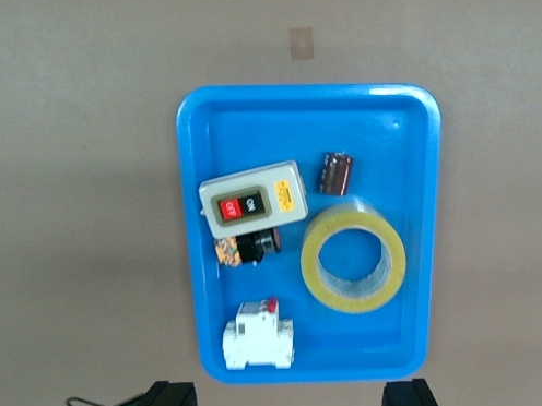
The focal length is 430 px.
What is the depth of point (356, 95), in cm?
41.9
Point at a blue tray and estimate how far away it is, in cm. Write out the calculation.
Location: (234, 129)
Edges: (308, 85), (312, 381)
Size in the image = √((312 − 308)² + (381 − 85)²) = 296 px
Actual size ≈ 33.1 cm
Distance = focal length × actual size / size in the image = 430 × 33.1 / 296 = 48.1 cm
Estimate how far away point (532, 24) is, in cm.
42.5
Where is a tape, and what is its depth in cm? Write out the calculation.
Location: (361, 296)
Edges: (302, 257), (404, 257)
Size in the image = 404 − 302 = 102 px
Actual size ≈ 10.7 cm
Distance = focal length × actual size / size in the image = 430 × 10.7 / 102 = 45.1 cm
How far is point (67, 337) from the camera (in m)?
0.514
